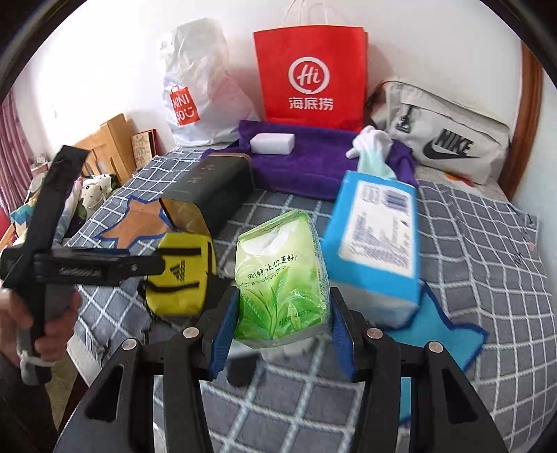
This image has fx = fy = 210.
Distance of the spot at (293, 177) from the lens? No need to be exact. About 29 cm.
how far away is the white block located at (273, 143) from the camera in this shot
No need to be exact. About 39 cm.
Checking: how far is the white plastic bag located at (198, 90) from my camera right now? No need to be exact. About 35 cm.
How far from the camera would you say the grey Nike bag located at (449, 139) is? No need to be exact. About 30 cm.
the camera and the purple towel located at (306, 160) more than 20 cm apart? Yes.
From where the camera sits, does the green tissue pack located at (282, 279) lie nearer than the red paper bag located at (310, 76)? Yes.
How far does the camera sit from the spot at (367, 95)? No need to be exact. About 41 cm.
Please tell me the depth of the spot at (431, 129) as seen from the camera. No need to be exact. About 31 cm.
